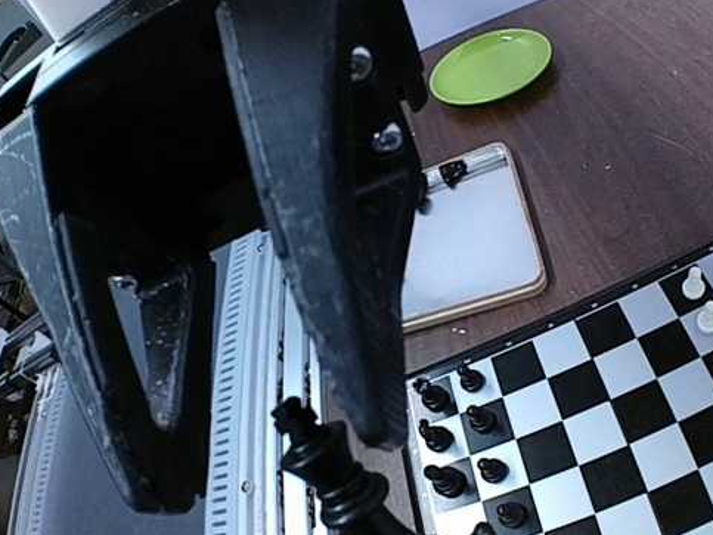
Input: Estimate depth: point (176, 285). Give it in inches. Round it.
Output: around 4in
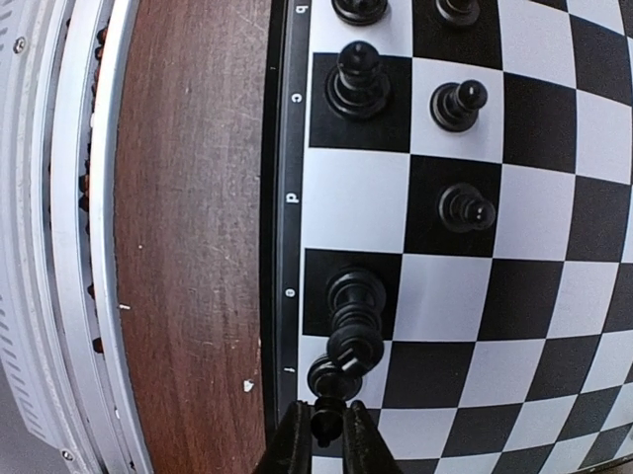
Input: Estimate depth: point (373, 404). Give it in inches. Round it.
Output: around 5in
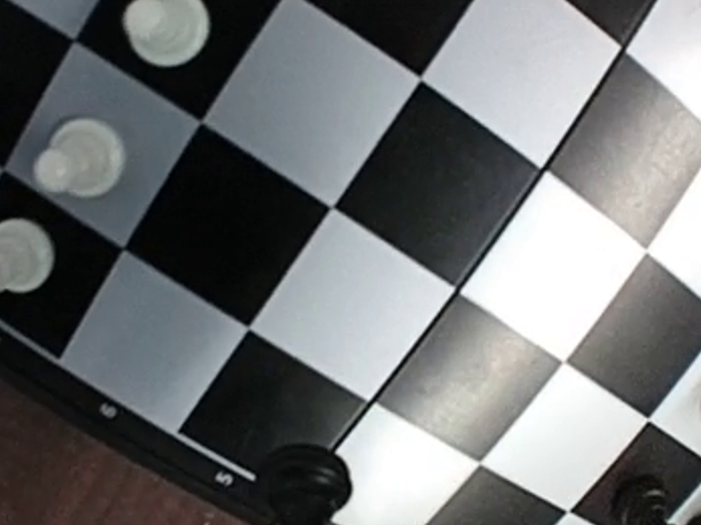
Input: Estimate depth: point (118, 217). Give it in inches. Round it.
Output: around 5in
